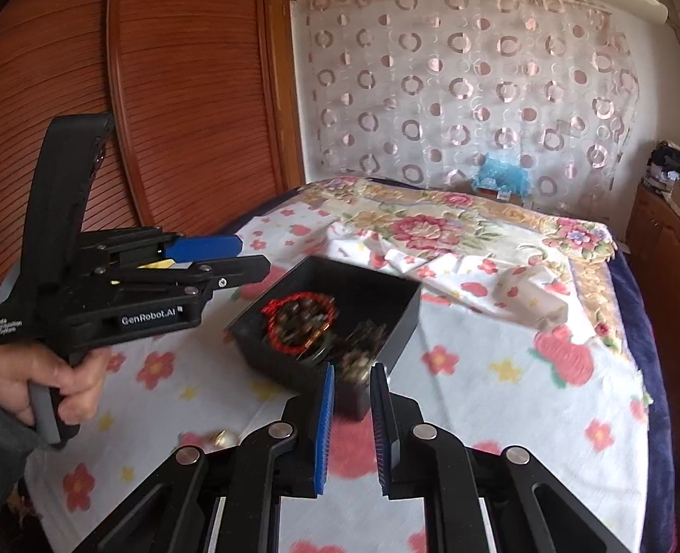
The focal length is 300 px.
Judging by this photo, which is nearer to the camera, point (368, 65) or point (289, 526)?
point (289, 526)

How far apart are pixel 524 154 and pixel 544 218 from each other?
2.584 feet

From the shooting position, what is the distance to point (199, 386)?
0.852 feet

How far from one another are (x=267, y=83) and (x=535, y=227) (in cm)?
129.7

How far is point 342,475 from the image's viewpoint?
0.603 ft

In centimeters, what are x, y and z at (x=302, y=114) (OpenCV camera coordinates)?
(-30.5, -128.2, 212.7)

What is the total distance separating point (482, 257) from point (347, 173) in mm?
1593

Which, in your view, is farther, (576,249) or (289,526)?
(576,249)

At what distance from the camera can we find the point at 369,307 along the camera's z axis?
30.1cm

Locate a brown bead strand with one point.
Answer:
(359,355)

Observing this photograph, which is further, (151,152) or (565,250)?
(565,250)

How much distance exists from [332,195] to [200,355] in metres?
1.132

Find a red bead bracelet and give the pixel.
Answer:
[300,311]

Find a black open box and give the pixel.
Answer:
(383, 306)

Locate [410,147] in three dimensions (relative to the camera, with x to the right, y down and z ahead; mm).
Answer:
(473, -894, 1919)

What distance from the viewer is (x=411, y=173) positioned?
201.8 centimetres

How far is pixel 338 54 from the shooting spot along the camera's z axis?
172.9cm

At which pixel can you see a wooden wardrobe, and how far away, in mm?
(182, 115), 839 mm

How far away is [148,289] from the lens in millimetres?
122

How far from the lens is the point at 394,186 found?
4.631ft

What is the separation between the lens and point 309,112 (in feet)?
6.872
